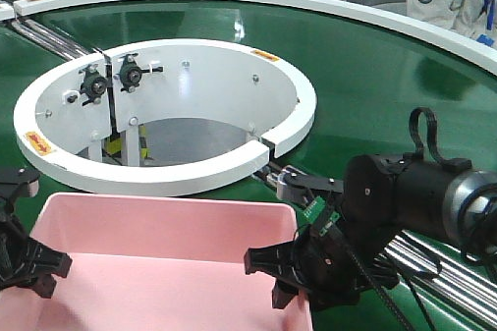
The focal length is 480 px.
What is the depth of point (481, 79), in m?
1.216
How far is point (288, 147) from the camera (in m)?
0.880
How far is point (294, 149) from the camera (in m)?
0.901
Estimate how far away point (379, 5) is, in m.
2.279
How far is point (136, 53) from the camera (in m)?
1.267
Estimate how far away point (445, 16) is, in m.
1.811
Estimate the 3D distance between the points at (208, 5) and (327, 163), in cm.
100.3
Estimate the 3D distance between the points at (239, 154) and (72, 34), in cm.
82.9
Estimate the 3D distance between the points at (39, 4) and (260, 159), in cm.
110.3
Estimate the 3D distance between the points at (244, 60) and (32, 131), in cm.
57.3
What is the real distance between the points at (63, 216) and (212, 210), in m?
0.204
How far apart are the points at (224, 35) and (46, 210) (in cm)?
93.3
